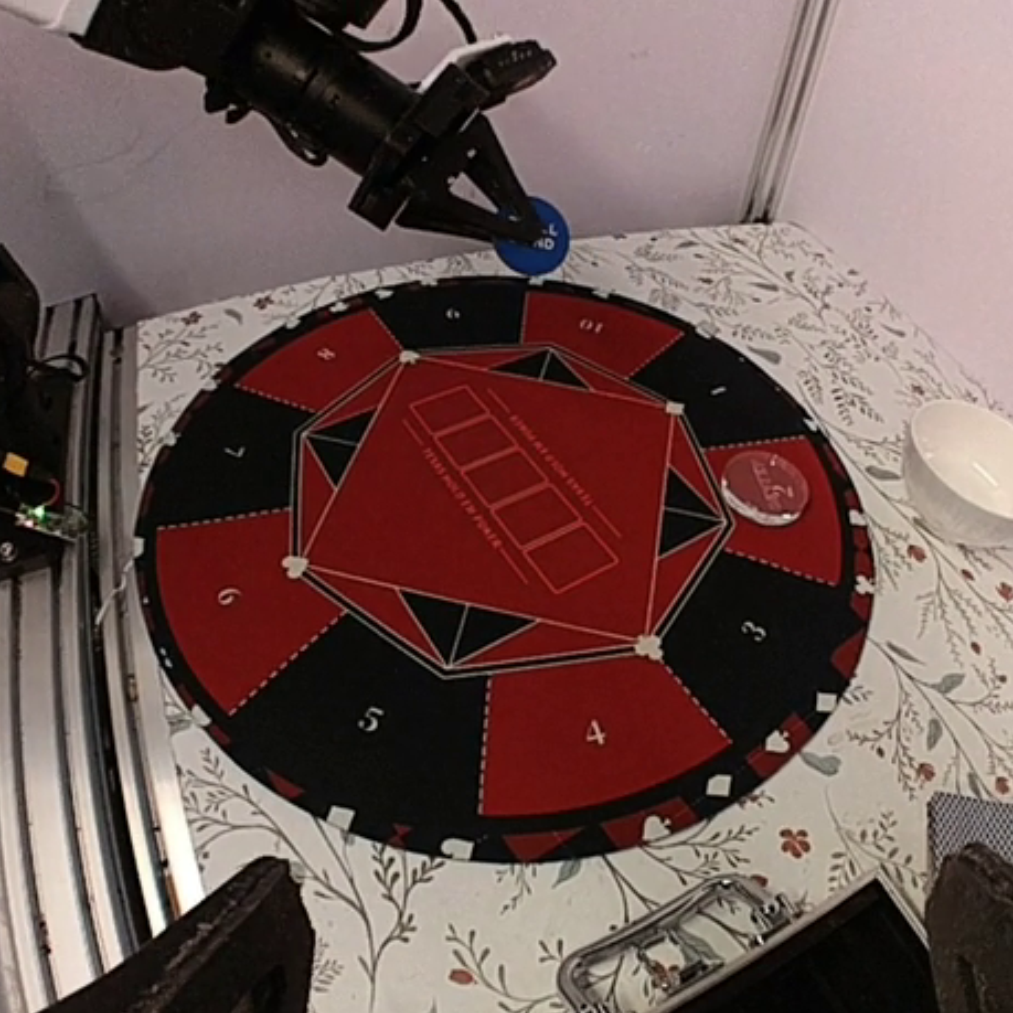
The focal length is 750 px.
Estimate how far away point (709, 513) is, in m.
0.482
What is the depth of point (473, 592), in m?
0.416
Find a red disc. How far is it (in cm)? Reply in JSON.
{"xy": [766, 488], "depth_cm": 49.6}
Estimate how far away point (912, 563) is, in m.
0.485
